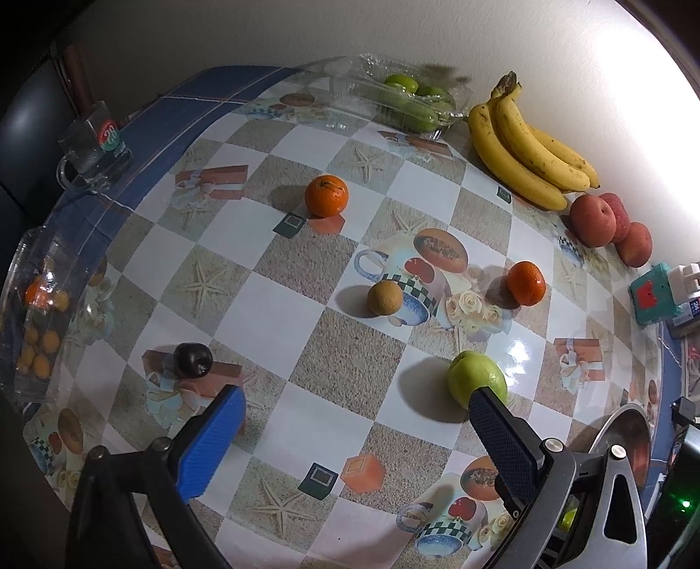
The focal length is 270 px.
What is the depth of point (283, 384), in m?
0.178
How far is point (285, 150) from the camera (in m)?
0.245
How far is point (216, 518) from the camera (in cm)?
13.6
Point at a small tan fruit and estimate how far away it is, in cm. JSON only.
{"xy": [385, 297], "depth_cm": 18.4}
